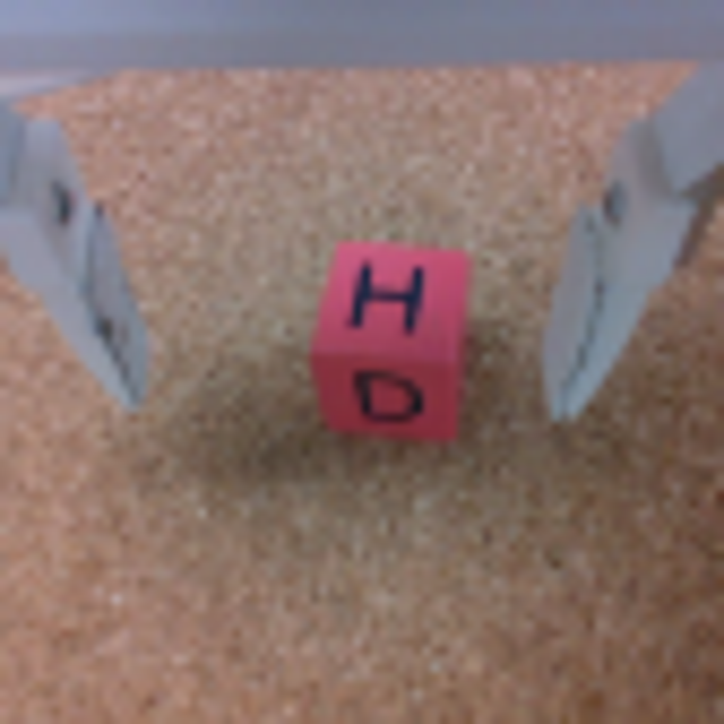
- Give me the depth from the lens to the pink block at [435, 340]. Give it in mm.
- 205 millimeters
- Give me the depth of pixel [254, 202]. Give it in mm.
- 295 millimeters
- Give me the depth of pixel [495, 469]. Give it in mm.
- 228 millimeters
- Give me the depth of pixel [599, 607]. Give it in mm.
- 205 millimeters
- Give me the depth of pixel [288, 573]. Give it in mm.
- 216 millimeters
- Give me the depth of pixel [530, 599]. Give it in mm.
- 207 millimeters
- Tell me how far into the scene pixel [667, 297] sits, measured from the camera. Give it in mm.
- 256 millimeters
